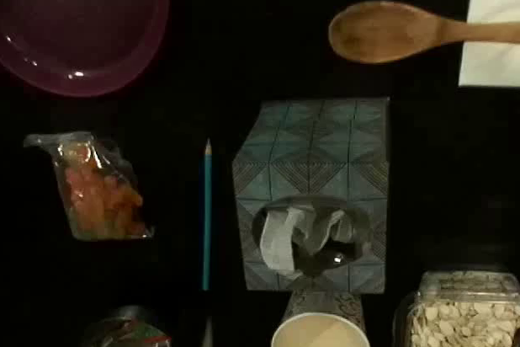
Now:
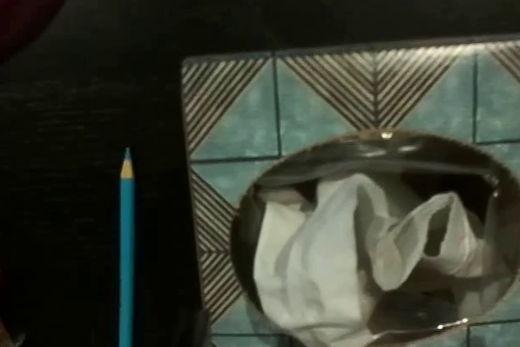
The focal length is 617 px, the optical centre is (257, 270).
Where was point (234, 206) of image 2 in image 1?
[253, 215]
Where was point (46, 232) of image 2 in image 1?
[166, 177]
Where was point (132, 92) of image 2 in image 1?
[212, 109]
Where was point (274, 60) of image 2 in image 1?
[269, 165]
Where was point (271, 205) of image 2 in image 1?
[268, 215]
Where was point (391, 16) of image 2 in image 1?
[353, 77]
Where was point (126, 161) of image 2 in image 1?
[208, 145]
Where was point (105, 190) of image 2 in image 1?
[197, 158]
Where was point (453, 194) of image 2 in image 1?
[342, 213]
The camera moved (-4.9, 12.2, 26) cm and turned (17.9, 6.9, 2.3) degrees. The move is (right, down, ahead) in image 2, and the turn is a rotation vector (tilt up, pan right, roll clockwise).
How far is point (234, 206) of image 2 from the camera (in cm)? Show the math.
In image 1: (253, 215)
Lens distortion: small
Corrected for the turn = (253, 215) rotated by (-17.9, -6.9, -2.3) degrees = (178, 413)
Shift in y = 413 - 206 = 207 px
Pixels from centre = 413 - 270 = 143 px
Depth = (focal length * move down - pixels from centre * move ahead) / shift = (617 * 12.2 - 143 * 26) / 207 = (7527.4 - 3718) / 207 = 3809.4 / 207 = 18.4 cm
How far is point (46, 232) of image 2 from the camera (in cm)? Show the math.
In image 1: (166, 177)
Lens distortion: small
Corrected for the turn = (166, 177) rotated by (-17.9, -6.9, -2.3) degrees = (88, 377)
Shift in y = 377 - 232 = 145 px
Pixels from centre = 377 - 270 = 107 px
Depth = (focal length * move down - pixels from centre * move ahead) / shift = (617 * 12.2 - 107 * 26) / 145 = (7527.4 - 2782) / 145 = 4745.4 / 145 = 32.7 cm
